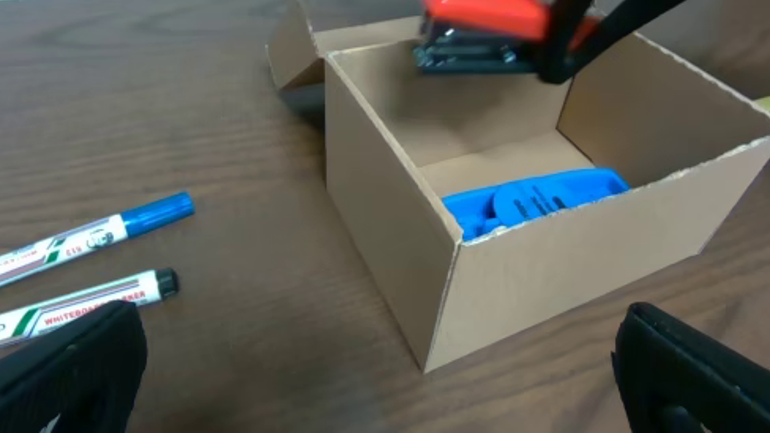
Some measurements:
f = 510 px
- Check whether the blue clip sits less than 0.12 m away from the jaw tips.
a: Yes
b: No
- b
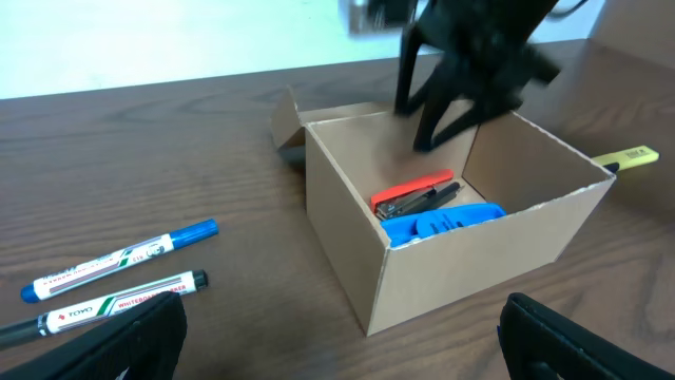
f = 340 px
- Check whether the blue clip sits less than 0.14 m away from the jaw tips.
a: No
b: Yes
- a
